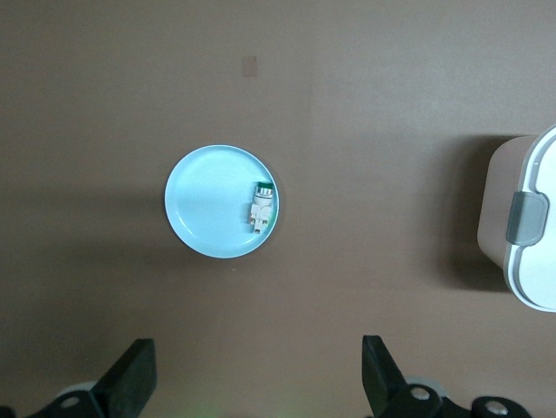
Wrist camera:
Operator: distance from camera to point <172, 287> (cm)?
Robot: 61.8 cm
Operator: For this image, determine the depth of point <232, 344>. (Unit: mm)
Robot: 633 mm
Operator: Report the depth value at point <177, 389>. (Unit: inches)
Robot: 25.9 in
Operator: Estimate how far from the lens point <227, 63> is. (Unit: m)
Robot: 0.540 m
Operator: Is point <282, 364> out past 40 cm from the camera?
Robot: Yes
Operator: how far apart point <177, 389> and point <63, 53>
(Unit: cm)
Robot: 61.1 cm
